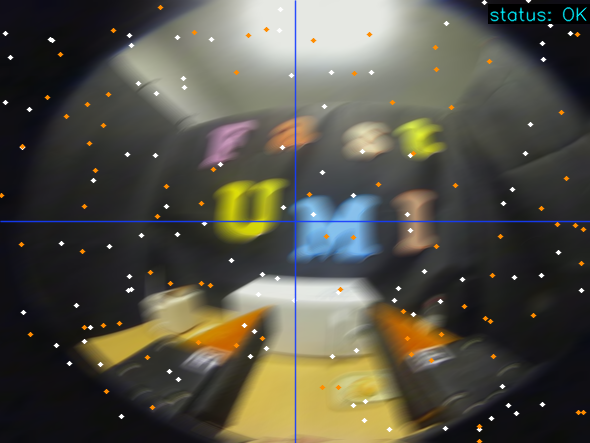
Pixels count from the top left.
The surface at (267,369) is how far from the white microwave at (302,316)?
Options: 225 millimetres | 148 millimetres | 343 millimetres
225 millimetres
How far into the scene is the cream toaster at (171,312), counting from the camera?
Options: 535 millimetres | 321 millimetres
535 millimetres
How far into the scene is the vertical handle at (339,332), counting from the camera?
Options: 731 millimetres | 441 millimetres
441 millimetres
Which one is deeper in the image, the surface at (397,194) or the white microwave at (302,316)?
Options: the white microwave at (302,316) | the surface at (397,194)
the surface at (397,194)
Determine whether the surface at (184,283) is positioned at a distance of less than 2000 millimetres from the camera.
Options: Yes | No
Yes
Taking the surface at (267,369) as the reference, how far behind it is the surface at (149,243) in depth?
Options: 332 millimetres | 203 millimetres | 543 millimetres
543 millimetres
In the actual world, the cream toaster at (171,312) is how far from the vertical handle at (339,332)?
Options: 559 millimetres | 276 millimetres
559 millimetres
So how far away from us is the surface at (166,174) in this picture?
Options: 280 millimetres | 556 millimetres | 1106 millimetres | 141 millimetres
1106 millimetres
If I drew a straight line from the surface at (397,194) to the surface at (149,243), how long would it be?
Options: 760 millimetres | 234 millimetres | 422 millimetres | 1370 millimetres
1370 millimetres
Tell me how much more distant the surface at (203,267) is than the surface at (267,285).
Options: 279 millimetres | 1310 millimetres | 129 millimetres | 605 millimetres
279 millimetres
